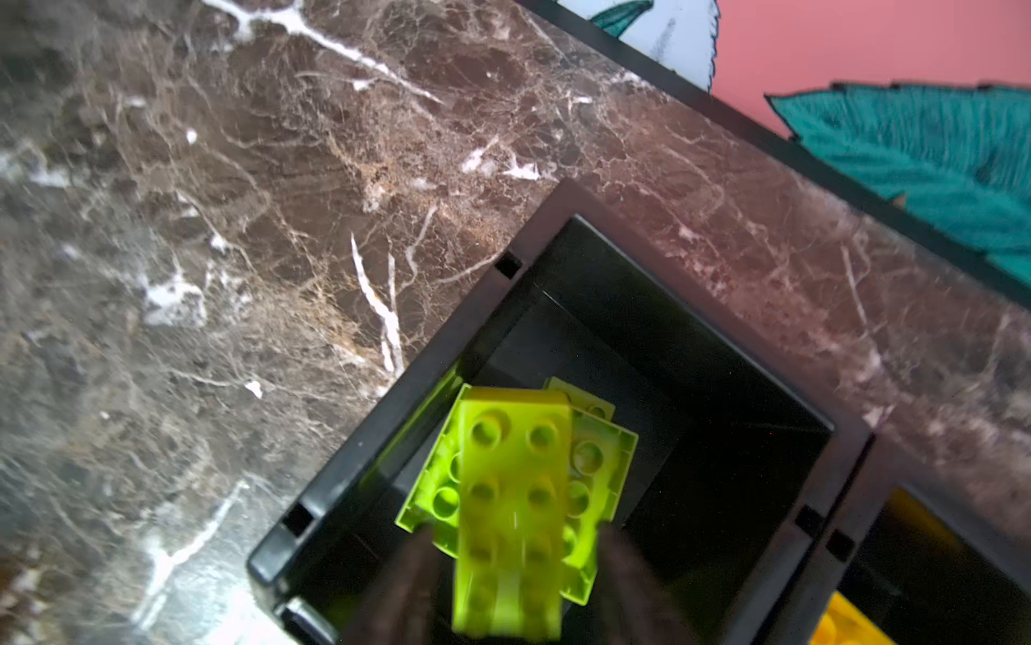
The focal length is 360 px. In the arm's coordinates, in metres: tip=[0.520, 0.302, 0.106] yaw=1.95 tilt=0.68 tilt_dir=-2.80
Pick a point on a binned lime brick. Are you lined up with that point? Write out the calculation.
Binned lime brick: pixel (599, 464)
Spot straight below the gripper: (506, 526)
Gap right in the picture ≈ 0.037 m
Gap up in the picture ≈ 0.012 m
Picture right, in the arm's axes = (cos(yaw), sin(yaw)) = (cos(1.95), sin(1.95)) = (-0.370, 0.929)
Picture up, in the arm's axes = (-sin(yaw), cos(yaw)) = (-0.929, -0.370)
Move = gap right × picture right + gap up × picture up = 0.037 × (-0.370, 0.929) + 0.012 × (-0.929, -0.370) = (-0.025, 0.030) m
Goal = tip + move = (0.520, 0.302) + (-0.025, 0.030) = (0.495, 0.332) m
Length of the move = √((-0.025)² + 0.030²) = 0.039 m
Lined up (within 0.02 m)? 0.039 ≥ 0.02, so no
